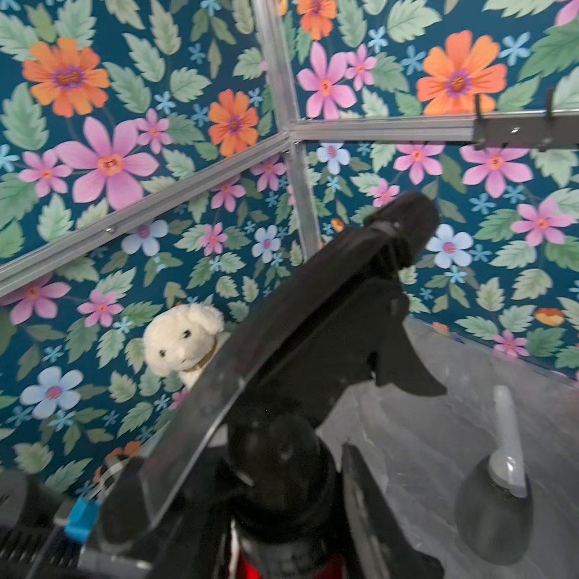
The sideways direction that takes the gripper away from the whitish spray nozzle at (507, 441) is left.
The correct sideways move for the gripper to avoid the smoky-grey spray bottle at (491, 506) is to the left.
